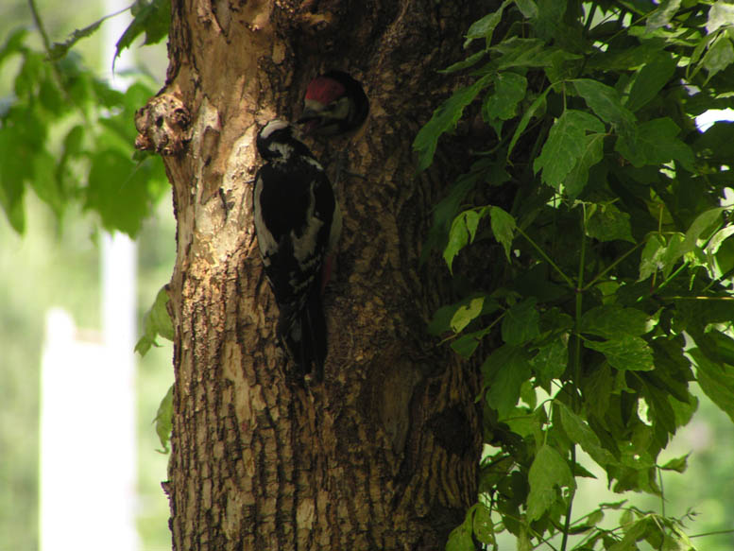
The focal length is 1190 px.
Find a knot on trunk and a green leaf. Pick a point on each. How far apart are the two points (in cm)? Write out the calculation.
Knot on trunk: at (162, 126), depth ≈ 105.4 cm
Green leaf: at (445, 121), depth ≈ 88.6 cm
Offset across the image ≈ 24.0 cm
Depth offset = 105.4 - 88.6 = 16.8 cm
Straight-line distance = √(offset across the image² + depth offset²) = √(24.0² + 16.8²) = 29.3 cm
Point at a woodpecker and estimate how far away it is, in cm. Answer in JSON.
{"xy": [295, 240], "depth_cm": 100.1}
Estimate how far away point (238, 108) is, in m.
1.044
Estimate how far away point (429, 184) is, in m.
1.032
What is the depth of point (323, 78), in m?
1.028
